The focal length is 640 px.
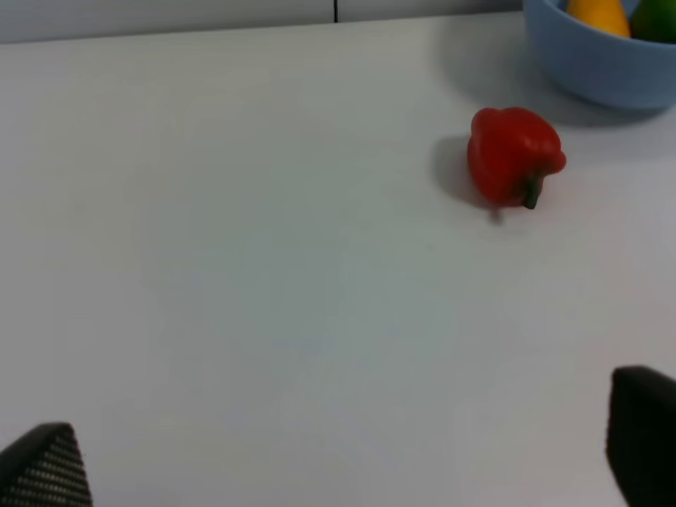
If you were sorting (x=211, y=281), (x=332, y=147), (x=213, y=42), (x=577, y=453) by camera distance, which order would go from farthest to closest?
(x=213, y=42)
(x=332, y=147)
(x=211, y=281)
(x=577, y=453)

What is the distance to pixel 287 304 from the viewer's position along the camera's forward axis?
0.440 meters

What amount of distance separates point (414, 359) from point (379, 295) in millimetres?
55

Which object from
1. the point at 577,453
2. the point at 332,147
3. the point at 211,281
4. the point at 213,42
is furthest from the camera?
the point at 213,42

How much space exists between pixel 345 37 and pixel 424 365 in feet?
1.275

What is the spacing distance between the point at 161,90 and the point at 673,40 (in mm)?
442

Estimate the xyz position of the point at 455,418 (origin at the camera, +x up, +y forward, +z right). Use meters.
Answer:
(-0.101, 0.385, 0.071)

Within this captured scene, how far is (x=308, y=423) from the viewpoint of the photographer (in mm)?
382

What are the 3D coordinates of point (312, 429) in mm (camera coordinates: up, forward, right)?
(-106, 380, -15)

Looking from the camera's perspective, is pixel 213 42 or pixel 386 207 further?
pixel 213 42

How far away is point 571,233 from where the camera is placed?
0.483 m

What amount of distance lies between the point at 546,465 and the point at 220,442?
187 millimetres

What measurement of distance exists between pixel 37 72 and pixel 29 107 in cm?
5.4

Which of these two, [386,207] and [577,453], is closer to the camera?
[577,453]

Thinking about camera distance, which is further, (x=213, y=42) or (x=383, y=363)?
(x=213, y=42)

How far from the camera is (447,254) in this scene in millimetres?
469

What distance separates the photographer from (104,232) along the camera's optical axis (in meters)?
0.483

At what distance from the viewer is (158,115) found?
576 mm

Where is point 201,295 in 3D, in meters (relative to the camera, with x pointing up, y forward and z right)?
(-0.031, 0.445, -0.094)

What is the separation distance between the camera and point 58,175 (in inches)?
20.62

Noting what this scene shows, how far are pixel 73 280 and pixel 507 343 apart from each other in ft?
0.984

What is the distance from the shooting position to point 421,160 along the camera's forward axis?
0.537m

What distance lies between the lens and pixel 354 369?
1.334 feet
